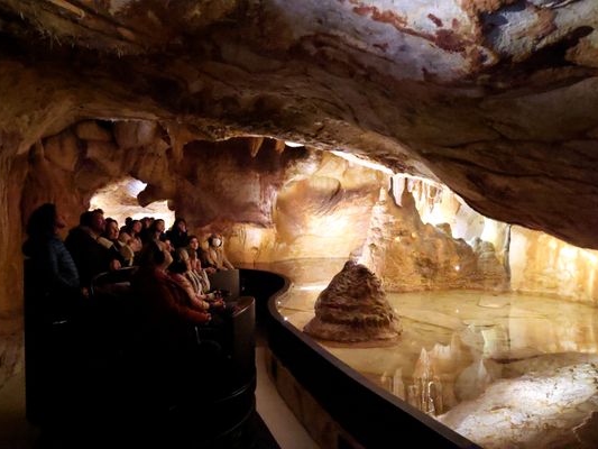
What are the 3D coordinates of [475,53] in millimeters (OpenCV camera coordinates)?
(989, -961, 2516)

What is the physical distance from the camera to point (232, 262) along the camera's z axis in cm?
1378

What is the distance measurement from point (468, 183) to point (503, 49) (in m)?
1.98

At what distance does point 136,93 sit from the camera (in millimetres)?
4698

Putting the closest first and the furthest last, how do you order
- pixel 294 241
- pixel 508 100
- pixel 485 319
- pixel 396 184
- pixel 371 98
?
pixel 508 100
pixel 371 98
pixel 485 319
pixel 396 184
pixel 294 241

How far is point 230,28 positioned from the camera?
118 inches

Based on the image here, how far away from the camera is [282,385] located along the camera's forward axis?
528 cm

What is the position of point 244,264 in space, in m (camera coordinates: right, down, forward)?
(-1.74, 1.26, 13.98)

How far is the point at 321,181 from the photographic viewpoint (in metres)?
15.0

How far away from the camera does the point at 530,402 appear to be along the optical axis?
4.59 meters

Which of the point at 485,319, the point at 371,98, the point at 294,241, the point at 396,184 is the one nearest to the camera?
the point at 371,98

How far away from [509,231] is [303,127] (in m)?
7.54

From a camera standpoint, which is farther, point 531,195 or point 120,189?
point 120,189

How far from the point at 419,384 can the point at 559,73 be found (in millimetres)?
3797

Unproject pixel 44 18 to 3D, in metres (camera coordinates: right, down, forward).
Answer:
(-1.75, -1.42, 3.03)

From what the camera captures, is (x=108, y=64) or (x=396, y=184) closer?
(x=108, y=64)

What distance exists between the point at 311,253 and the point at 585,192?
12362mm

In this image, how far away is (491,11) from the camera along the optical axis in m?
2.27

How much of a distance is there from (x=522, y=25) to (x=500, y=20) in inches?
4.1

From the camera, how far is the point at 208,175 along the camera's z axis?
12.4 metres

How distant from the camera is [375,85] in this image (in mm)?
3291

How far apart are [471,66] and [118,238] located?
431cm
